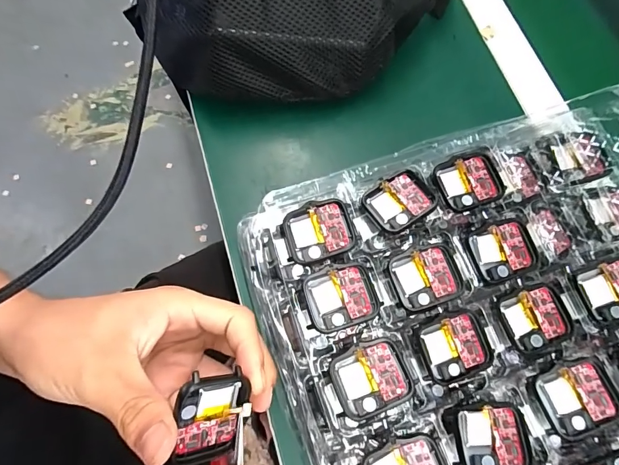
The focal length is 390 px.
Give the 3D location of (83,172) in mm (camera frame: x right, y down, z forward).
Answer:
(-632, -168, 1090)

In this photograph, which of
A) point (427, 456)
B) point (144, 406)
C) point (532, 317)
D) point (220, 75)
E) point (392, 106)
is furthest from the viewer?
point (392, 106)

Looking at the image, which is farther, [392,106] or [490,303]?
[392,106]

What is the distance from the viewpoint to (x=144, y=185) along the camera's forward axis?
1099 millimetres

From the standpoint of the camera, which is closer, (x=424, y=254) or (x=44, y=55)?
(x=424, y=254)

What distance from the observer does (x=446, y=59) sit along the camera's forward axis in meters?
0.390

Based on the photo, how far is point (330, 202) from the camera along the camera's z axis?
256 millimetres

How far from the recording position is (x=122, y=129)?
3.756ft

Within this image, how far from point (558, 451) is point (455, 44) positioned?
358mm

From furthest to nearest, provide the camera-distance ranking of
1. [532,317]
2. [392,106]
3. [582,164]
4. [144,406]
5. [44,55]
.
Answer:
[44,55]
[392,106]
[582,164]
[532,317]
[144,406]

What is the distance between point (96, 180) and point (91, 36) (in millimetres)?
490

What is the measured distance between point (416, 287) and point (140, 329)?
16.5cm

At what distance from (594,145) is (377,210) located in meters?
0.170

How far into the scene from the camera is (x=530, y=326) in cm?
24.4

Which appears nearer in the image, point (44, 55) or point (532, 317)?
point (532, 317)

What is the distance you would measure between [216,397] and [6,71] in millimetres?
1439

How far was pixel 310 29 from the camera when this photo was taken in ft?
1.006

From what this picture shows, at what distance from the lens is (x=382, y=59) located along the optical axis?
1.099 ft

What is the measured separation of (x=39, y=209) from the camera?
1091mm

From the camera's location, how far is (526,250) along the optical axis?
258 mm

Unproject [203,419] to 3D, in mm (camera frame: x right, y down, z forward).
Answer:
(-52, 91, 190)

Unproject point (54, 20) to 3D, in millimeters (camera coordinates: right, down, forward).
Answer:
(-819, -680, 1250)

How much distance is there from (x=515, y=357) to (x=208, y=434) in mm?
188
